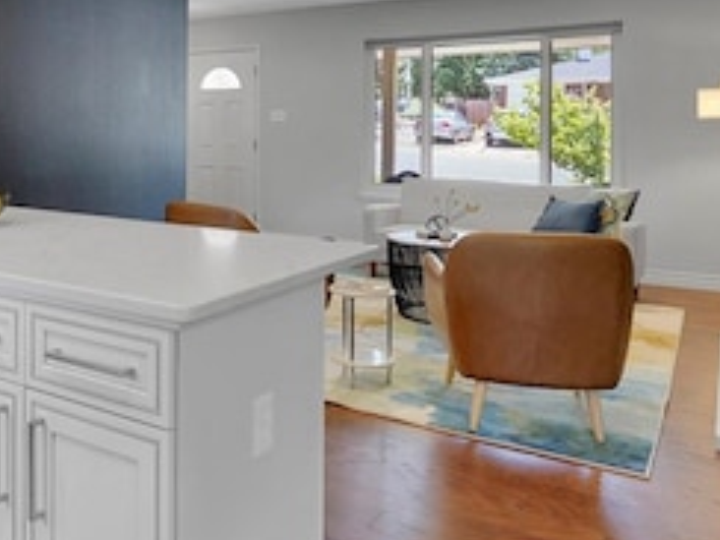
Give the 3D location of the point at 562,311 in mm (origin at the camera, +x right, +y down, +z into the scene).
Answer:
(729, 126, 3525)

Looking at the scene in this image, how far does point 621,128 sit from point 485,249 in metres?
4.21

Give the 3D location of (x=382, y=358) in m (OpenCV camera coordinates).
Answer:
(0.06, 0.43, 4.46)

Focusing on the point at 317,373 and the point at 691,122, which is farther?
the point at 691,122

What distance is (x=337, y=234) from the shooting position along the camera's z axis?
8320 millimetres

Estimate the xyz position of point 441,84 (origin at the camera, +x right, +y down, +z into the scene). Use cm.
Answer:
(71, -177, 779)

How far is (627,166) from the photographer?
7246mm

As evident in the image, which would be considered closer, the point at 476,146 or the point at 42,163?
the point at 42,163

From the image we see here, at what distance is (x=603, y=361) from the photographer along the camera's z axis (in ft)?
11.8

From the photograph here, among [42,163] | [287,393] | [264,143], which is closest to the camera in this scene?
[287,393]

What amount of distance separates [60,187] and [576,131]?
4413 mm

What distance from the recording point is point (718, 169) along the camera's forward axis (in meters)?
7.08

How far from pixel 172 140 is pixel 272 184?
6.86ft

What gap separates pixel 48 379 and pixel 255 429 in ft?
1.49

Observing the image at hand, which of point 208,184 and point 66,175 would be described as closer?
point 66,175

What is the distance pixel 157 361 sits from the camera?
59.6 inches

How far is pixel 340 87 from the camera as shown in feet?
26.3

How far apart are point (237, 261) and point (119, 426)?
51 centimetres

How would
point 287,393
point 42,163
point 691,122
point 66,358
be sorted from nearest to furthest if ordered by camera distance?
point 66,358 < point 287,393 < point 42,163 < point 691,122

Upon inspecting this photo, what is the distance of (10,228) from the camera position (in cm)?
234

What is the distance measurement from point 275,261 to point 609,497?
1.82m

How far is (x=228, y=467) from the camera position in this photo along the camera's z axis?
67.5 inches

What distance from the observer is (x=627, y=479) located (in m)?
3.42
